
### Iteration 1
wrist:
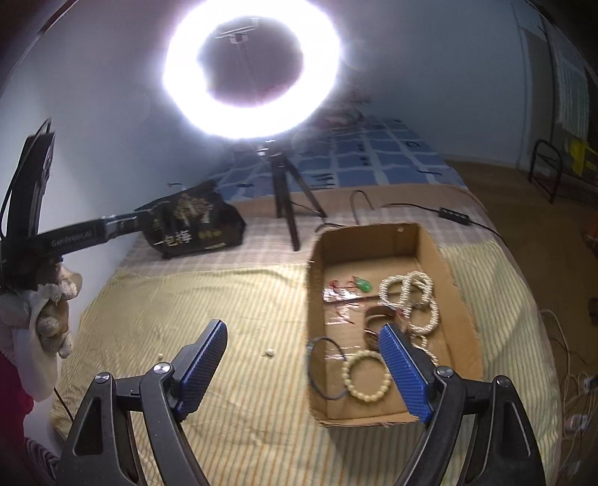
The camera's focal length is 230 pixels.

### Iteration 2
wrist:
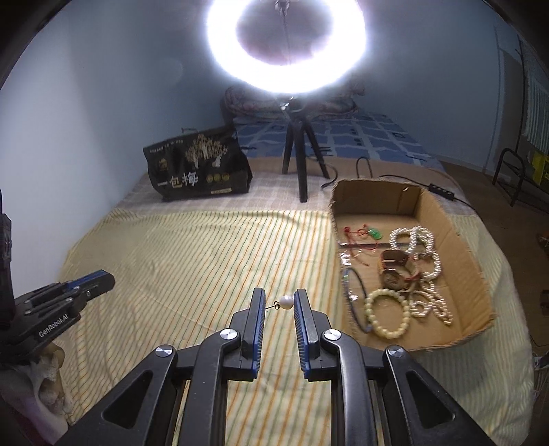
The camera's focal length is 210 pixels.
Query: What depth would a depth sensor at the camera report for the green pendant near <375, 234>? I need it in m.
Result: 0.29 m.
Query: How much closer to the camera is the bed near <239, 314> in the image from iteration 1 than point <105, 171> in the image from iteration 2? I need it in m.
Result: 0.11 m.
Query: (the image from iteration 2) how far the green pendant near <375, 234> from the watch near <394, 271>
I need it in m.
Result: 0.09 m.
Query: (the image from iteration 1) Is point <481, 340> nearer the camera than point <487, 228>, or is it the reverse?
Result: Point <481, 340>.
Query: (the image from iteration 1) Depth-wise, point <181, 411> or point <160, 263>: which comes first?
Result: Point <181, 411>.
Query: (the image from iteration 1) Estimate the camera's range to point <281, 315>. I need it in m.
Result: 0.33 m.
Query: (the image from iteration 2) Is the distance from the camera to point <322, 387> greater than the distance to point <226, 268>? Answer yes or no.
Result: No.
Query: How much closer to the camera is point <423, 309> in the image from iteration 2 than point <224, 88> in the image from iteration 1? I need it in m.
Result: 0.09 m.
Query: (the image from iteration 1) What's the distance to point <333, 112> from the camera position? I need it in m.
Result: 0.92 m.
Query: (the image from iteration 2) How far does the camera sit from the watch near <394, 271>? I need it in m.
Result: 0.22 m.
